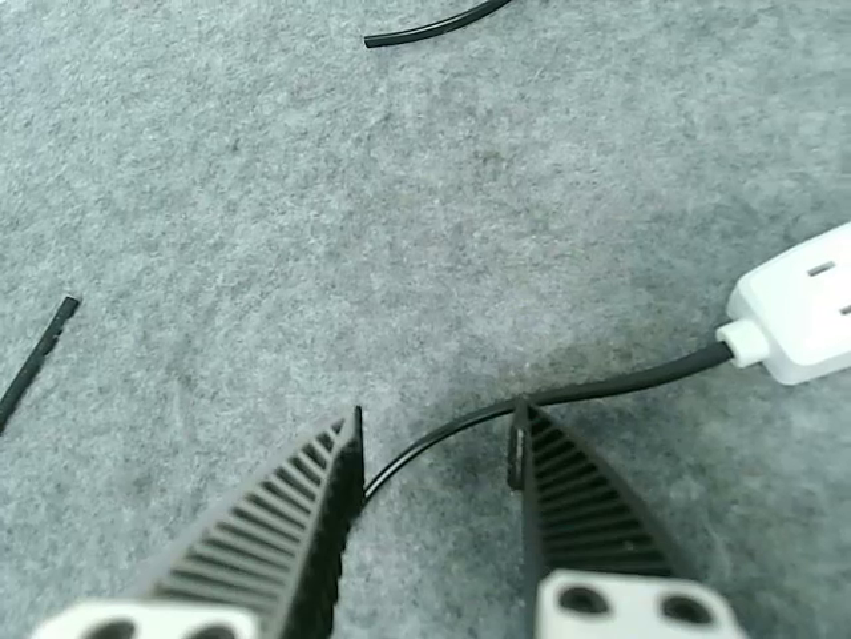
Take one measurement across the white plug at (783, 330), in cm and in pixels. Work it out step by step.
Real size ~ 3.2 cm
Edge pixels: (783, 253), (783, 382)
Size in the image = 382 - 253 = 129 px
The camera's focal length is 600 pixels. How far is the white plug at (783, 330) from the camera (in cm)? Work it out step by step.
Distance from the camera = focal length * real size / size in the image = 600 * 3.2 / 129 = 14.9 cm
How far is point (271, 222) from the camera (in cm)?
22.4
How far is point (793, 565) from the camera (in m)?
0.139
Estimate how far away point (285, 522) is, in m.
0.093
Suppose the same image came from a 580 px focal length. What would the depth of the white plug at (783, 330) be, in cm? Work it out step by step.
Distance from the camera = focal length * real size / size in the image = 580 * 3.2 / 129 = 14.4 cm
